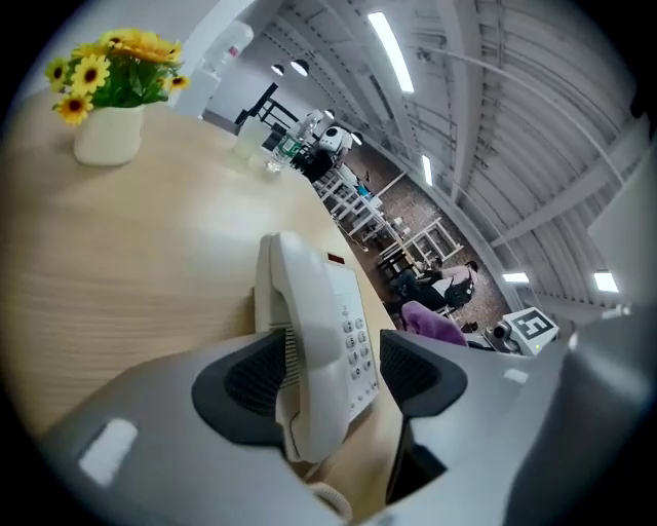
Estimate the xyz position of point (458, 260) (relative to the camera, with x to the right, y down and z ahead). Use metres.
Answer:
(3.410, 0.060, 3.462)

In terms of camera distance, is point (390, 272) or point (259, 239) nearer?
point (259, 239)

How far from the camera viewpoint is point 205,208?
0.182 metres

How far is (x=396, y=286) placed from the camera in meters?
3.032

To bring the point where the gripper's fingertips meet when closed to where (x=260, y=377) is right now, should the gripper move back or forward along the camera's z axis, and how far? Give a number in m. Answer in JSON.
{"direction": "back", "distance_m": 0.051}

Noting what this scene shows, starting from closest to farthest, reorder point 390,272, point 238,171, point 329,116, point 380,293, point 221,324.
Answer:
1. point 221,324
2. point 238,171
3. point 380,293
4. point 390,272
5. point 329,116

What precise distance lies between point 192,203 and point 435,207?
5.146 metres

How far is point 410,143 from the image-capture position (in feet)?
10.972

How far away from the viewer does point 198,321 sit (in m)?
0.108

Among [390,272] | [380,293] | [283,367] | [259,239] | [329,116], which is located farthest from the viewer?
[329,116]

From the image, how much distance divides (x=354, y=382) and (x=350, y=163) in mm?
5941

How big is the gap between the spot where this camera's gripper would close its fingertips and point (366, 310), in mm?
256

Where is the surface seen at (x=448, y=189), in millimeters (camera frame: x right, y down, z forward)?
(3236, -1901, 3472)

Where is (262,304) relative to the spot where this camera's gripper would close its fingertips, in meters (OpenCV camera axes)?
(-0.068, -0.013, 0.017)

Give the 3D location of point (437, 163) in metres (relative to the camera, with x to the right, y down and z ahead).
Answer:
(2.787, -2.467, 3.195)

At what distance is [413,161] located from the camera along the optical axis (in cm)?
400.8

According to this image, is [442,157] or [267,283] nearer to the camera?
[267,283]

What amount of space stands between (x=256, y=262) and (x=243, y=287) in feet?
0.150

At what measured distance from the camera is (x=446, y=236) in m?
3.662

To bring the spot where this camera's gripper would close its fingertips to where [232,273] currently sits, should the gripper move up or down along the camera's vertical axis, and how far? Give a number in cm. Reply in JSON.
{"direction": "up", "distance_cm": 3.5}

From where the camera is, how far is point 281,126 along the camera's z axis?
3.038 meters

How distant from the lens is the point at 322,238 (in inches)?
15.96

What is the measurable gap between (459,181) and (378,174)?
2.646 meters

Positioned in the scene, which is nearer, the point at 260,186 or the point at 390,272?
the point at 260,186

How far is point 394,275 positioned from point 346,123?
5.560m

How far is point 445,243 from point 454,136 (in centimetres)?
268.1

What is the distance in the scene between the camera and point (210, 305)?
12.5 cm
